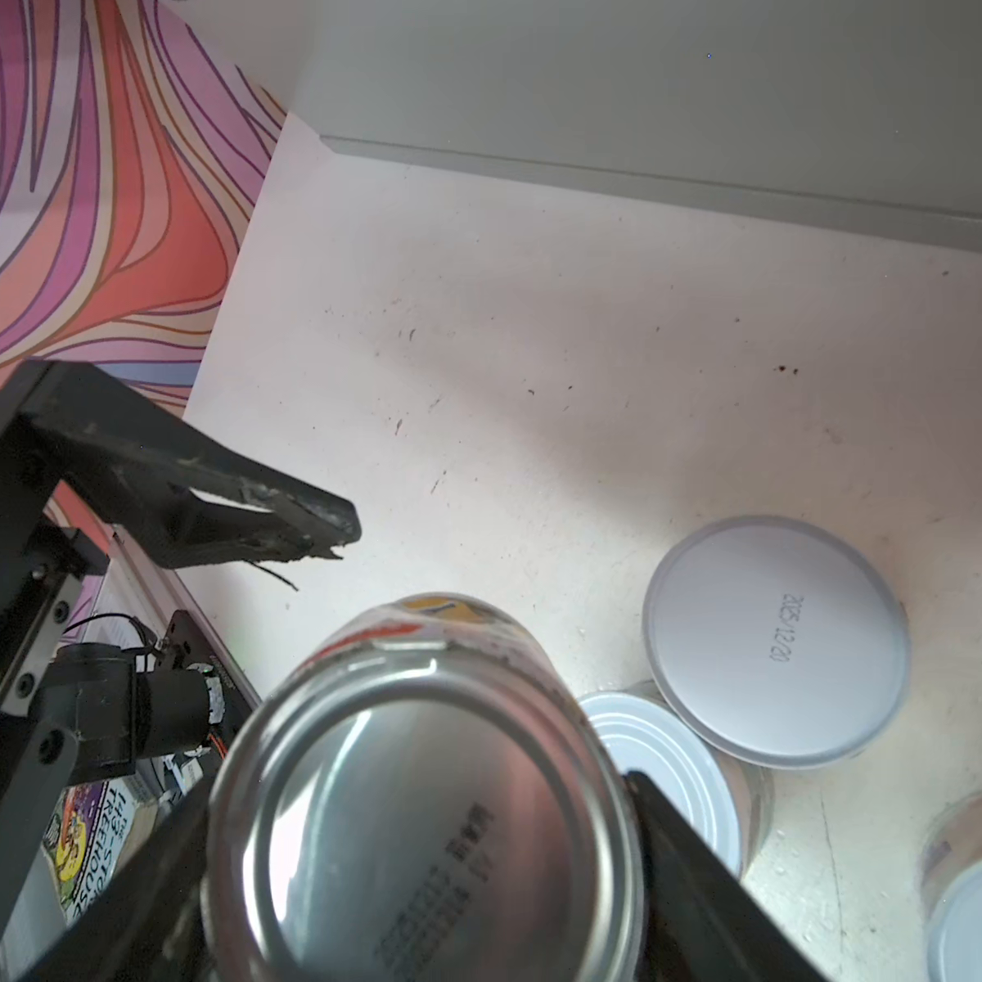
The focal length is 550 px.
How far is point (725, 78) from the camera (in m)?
0.191
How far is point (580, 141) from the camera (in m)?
0.278
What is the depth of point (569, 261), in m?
0.322
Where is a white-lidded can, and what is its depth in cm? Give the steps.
Location: (778, 649)
Edges: (690, 726), (861, 556)
Span in pixels = sqrt((861 - 690)^2 + (726 - 556)^2) = 241 px
True span: about 7.4 cm
Distance from the camera = focal length * true span / span in pixels = 550 * 7.4 / 241 = 16.9 cm
